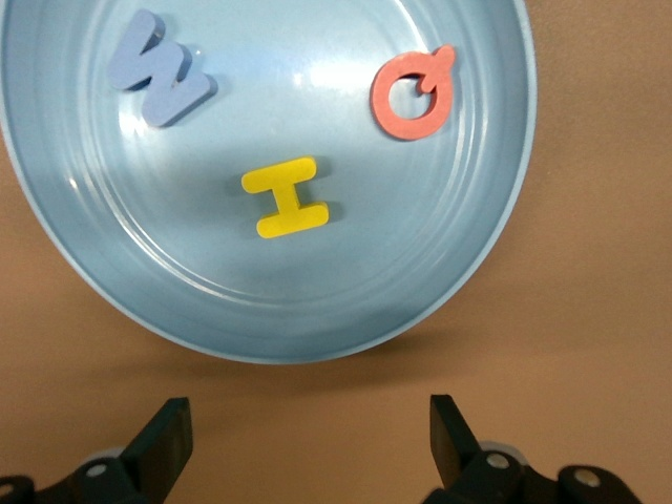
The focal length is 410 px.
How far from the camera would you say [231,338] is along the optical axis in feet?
0.600

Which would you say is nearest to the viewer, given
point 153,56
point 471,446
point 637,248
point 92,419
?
point 471,446

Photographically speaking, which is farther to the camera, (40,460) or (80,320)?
(40,460)

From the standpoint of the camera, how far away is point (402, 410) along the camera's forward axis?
217 mm

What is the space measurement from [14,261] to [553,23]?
262 mm

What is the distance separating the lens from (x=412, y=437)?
0.223 metres

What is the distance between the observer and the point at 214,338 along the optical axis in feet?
0.594

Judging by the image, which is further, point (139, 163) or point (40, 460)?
point (40, 460)

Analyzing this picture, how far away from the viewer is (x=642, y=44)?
16.1 centimetres

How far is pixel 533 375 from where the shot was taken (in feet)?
0.688

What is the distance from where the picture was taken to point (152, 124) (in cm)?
16.3

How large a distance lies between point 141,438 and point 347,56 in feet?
0.500

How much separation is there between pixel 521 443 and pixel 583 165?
0.152 meters

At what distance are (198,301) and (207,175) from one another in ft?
0.187

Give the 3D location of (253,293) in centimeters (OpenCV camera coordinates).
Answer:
(-3.9, 1.9, 18.9)

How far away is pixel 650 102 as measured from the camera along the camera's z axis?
0.551 ft

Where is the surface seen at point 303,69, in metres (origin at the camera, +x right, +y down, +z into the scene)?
(-0.014, -0.074, 0.163)
